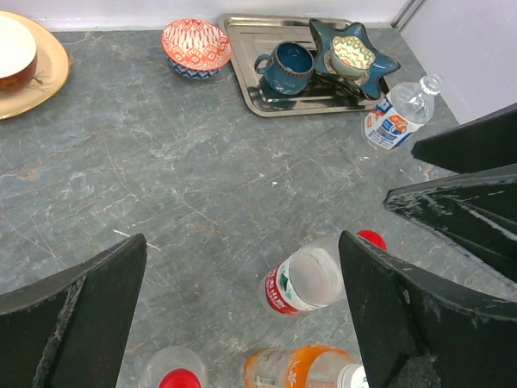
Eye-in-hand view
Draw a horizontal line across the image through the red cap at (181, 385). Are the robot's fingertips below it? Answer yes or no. No.
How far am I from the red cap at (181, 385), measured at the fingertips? 15.8 centimeters.
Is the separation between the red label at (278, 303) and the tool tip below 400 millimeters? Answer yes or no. yes
